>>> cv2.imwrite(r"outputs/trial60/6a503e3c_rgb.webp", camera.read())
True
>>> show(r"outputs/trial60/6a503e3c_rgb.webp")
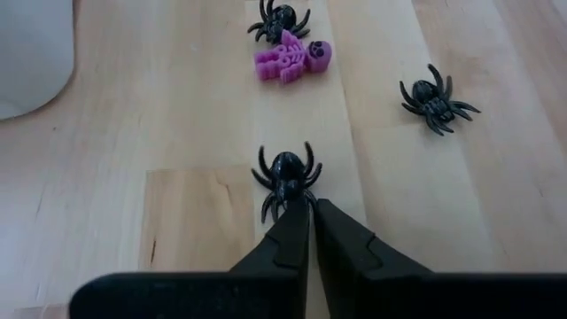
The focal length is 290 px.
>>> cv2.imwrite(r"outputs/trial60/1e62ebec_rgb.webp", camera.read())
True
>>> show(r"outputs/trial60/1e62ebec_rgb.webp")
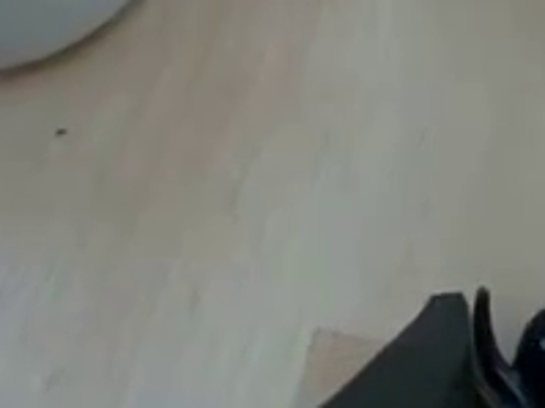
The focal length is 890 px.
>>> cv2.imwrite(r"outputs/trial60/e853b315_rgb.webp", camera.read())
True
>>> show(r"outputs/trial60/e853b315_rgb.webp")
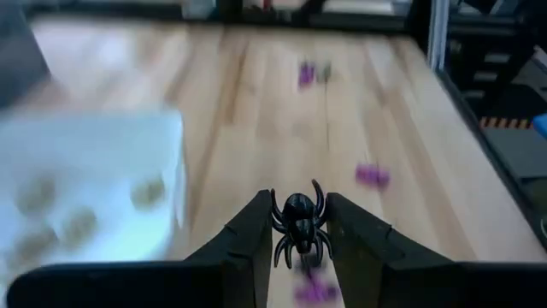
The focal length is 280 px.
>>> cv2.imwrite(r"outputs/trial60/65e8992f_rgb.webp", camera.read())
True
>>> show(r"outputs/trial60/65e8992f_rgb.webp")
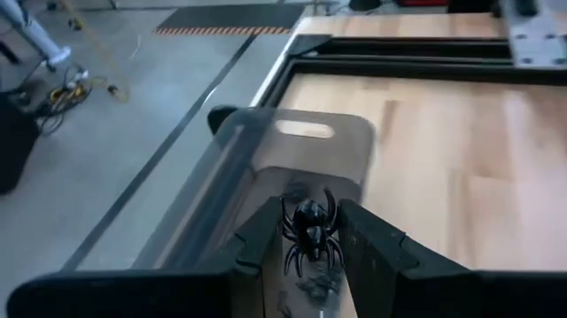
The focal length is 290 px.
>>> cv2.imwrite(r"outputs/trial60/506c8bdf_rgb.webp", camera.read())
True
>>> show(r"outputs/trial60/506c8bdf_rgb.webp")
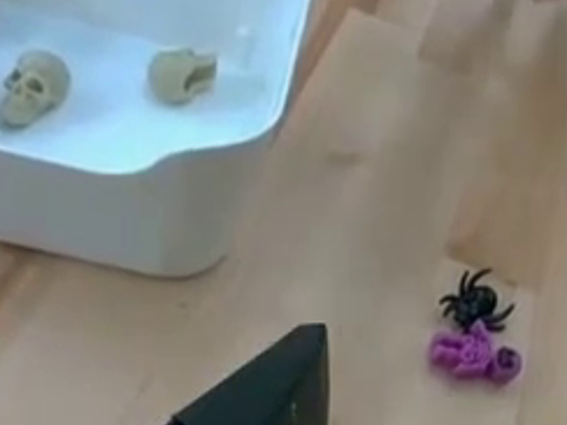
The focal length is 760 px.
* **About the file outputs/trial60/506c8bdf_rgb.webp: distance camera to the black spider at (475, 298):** 29.5 centimeters.
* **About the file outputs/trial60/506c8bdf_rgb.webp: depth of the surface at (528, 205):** 34.2 centimeters.
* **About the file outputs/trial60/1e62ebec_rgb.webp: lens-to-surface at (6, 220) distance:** 13.1 centimeters.
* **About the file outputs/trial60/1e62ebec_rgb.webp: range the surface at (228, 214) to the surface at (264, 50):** 2.7 centimeters.
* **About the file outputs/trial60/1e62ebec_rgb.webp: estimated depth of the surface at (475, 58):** 12.6 centimeters.
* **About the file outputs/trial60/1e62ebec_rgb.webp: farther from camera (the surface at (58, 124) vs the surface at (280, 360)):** The surface at (58, 124).
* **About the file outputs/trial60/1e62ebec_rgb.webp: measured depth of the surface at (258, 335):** 11.5 centimeters.
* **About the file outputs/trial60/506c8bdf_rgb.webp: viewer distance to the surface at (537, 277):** 31.5 centimeters.
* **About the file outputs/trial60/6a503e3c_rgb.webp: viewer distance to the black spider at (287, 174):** 11.2 centimeters.
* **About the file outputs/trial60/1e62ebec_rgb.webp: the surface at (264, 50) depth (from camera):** 13.4 centimeters.
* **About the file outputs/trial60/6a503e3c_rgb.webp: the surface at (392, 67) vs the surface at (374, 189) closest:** The surface at (374, 189).
